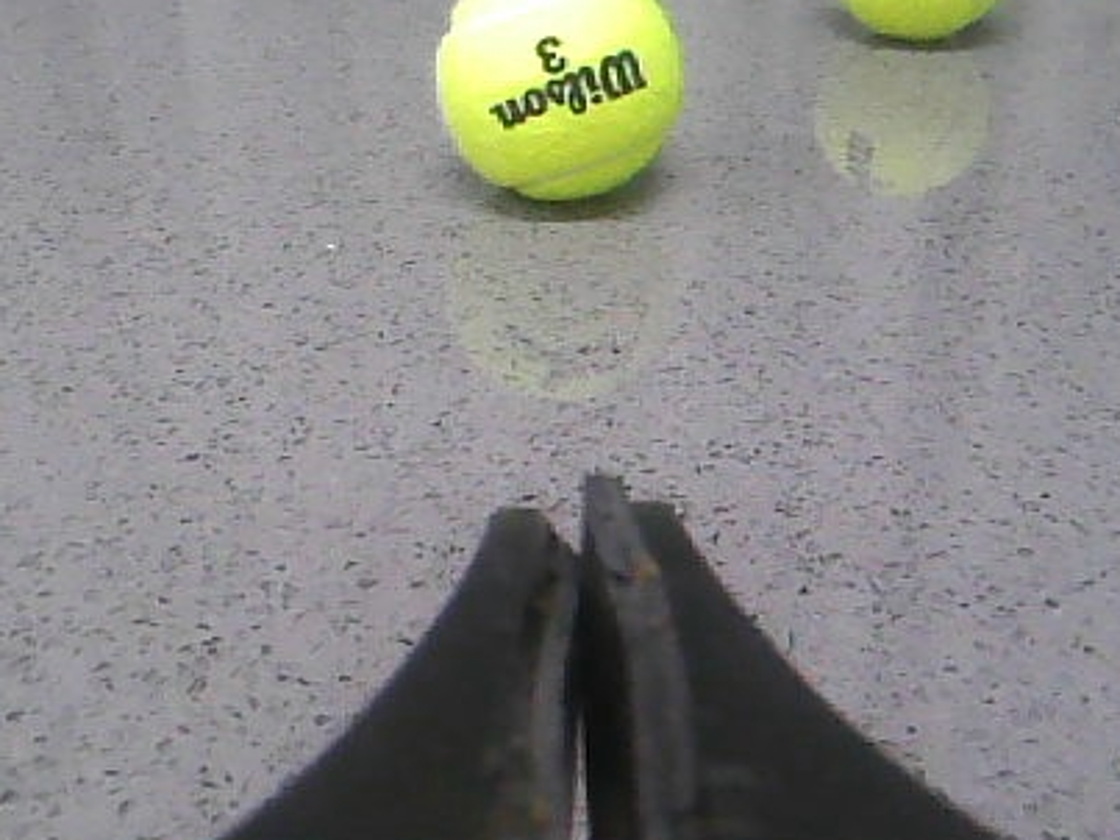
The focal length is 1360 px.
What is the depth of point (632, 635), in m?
0.095
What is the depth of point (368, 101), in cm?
46.6
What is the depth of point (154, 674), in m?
0.215
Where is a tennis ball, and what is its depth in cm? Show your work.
Location: (557, 54)
Edge pixels: (437, 75), (682, 75)
Apparent size = 682 − 437 = 245 px
Physical size ≈ 6.6 cm
Depth = focal length × physical size / apparent size = 1360 × 6.6 / 245 = 36.6 cm
